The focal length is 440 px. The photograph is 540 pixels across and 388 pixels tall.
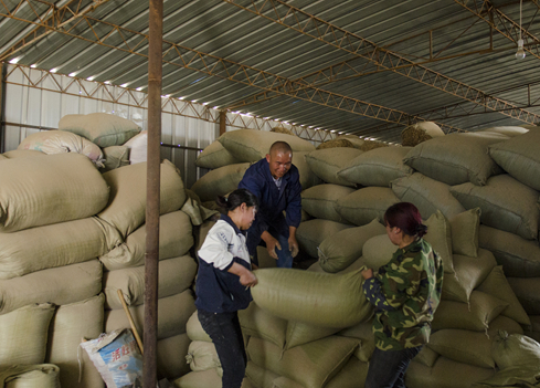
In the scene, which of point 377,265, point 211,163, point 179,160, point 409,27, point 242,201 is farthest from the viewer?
point 179,160

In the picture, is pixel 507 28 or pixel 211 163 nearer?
pixel 211 163

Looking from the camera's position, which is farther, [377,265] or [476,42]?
[476,42]

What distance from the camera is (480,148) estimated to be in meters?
3.29

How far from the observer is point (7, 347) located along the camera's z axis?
2.56m

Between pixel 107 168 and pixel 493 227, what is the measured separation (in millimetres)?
3525

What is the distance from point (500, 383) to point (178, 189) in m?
2.55

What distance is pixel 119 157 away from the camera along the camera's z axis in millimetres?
4473

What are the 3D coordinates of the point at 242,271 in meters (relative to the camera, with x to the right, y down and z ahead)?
(-0.14, 0.40, 2.26)

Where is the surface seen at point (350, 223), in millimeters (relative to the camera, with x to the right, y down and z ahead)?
(693, 257, 3812)

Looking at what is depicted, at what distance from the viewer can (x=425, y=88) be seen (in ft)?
39.1

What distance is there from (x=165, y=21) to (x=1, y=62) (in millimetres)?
3296

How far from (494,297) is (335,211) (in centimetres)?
146

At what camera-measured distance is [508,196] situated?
9.95 feet

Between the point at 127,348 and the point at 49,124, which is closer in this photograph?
the point at 127,348

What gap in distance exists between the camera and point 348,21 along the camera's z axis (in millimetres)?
7617

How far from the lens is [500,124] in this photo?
16131 mm

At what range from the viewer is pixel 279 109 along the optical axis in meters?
12.7

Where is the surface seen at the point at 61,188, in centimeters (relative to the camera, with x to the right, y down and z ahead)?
(-136, -4, 288)

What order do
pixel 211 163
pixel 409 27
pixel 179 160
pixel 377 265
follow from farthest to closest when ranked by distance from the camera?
pixel 179 160 → pixel 409 27 → pixel 211 163 → pixel 377 265

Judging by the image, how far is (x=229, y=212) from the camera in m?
2.33

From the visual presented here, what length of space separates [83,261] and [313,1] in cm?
541

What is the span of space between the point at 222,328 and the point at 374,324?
2.54 ft
